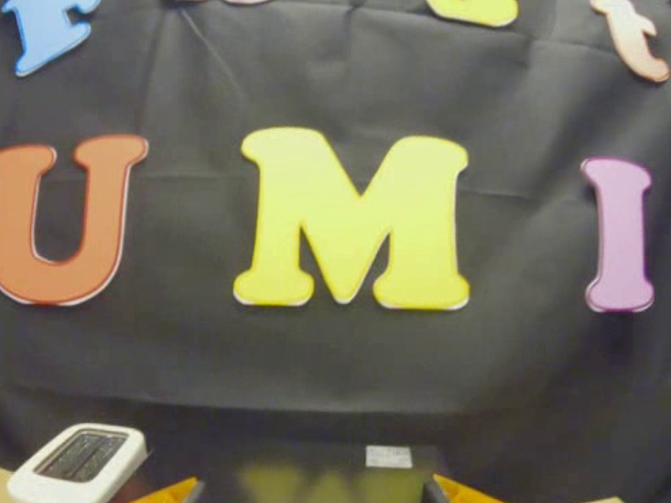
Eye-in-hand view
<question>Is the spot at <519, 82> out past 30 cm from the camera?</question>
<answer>yep</answer>
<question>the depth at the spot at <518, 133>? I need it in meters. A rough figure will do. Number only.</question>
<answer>0.69</answer>
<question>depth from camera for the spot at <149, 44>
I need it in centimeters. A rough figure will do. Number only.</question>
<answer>66</answer>
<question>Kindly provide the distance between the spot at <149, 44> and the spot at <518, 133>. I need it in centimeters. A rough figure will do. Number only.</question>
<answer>68</answer>
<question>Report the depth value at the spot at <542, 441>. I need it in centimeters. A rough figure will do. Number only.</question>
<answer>62</answer>
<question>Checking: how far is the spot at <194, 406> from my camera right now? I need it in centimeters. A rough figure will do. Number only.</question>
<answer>60</answer>
